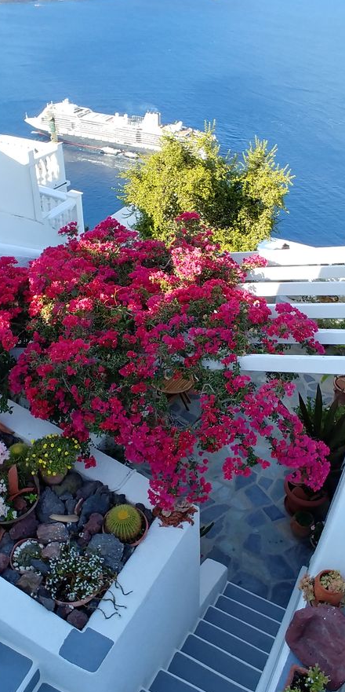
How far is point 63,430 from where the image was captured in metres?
4.95

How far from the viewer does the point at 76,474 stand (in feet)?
15.9

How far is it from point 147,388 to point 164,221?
5.34 metres

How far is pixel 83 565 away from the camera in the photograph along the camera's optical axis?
4034mm

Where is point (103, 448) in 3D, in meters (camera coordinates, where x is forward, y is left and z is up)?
(5.54, 0.76, -1.11)

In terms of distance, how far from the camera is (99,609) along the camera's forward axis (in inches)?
150

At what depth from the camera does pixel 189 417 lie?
26.7ft

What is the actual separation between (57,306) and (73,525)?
2154 millimetres

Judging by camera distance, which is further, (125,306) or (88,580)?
(125,306)

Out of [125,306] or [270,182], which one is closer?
[125,306]

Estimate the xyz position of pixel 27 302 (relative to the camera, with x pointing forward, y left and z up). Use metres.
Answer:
(5.75, 1.64, 0.49)

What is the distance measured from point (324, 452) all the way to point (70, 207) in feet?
28.6

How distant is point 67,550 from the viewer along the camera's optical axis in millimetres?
4177

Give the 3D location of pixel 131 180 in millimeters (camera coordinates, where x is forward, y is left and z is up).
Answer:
(9881, 791, 3184)

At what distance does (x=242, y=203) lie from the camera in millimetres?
9232

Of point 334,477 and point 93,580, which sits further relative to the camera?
point 334,477

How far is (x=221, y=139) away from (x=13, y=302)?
53.5 metres

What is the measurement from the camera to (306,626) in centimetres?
377

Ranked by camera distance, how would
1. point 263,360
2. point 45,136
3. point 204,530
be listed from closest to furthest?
1. point 263,360
2. point 204,530
3. point 45,136

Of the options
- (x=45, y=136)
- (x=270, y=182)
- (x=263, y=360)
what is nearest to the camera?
(x=263, y=360)

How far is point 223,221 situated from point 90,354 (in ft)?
17.8

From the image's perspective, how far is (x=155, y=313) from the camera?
5056 millimetres

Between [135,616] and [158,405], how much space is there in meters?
1.72
